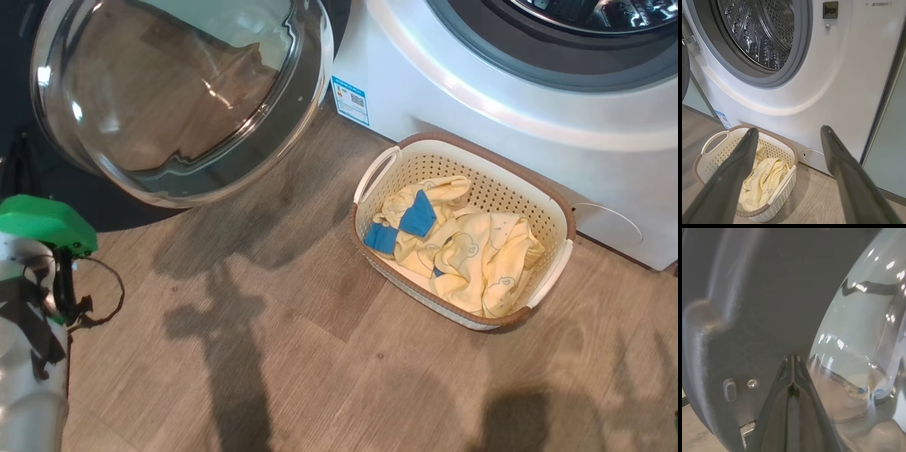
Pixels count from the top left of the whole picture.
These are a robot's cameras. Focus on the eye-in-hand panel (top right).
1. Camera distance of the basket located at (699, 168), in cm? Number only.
44.0
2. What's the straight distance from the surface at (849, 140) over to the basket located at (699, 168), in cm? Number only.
42.9
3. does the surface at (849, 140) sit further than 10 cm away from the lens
Yes
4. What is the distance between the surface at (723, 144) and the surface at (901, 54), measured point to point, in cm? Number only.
52.9
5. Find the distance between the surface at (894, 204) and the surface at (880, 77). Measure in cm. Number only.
42.2
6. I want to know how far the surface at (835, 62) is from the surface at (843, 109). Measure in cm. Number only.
9.1
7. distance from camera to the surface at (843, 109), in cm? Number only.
29.1
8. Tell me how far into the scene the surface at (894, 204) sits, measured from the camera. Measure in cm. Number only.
44.0
